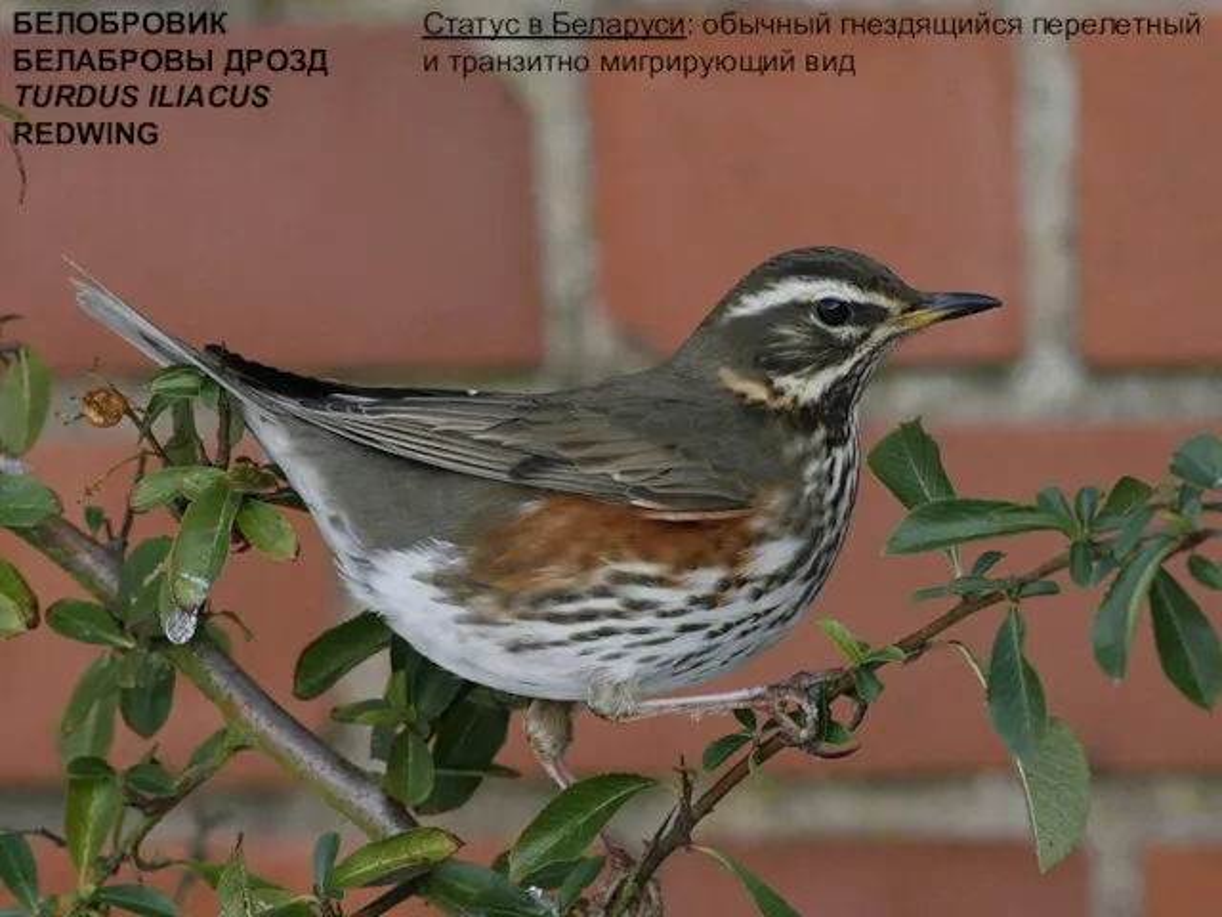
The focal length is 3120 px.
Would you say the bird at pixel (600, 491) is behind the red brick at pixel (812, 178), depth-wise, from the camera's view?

No.

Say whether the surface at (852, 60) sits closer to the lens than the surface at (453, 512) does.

No.

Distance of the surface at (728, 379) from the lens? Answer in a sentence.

The estimated depth of the surface at (728, 379) from the camera is 0.744 metres.

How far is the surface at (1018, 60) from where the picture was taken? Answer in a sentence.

The surface at (1018, 60) has a depth from the camera of 0.788 metres.

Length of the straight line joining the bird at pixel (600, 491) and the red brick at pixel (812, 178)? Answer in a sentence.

The red brick at pixel (812, 178) lies at a distance from the bird at pixel (600, 491) of about 0.147 metres.

